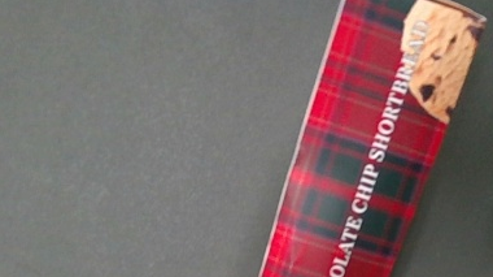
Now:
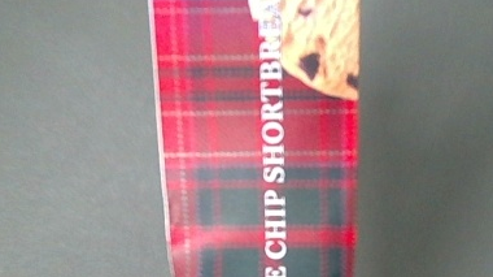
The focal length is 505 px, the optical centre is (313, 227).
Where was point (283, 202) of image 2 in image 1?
moved
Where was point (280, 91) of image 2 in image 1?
moved
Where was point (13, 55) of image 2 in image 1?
out of view
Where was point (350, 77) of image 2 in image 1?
moved
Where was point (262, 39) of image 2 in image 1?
moved
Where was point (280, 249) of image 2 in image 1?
moved
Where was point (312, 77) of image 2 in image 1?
moved
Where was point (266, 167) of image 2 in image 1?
moved
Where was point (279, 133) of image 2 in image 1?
moved
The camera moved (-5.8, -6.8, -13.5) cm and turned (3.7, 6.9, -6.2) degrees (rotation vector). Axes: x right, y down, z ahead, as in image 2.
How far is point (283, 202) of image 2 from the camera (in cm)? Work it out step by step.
In image 1: it moved, so can't triangulate
Estimated depth ~ 9.8 cm
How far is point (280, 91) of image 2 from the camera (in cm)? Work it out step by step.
In image 1: it moved, so can't triangulate
Estimated depth ~ 9.3 cm
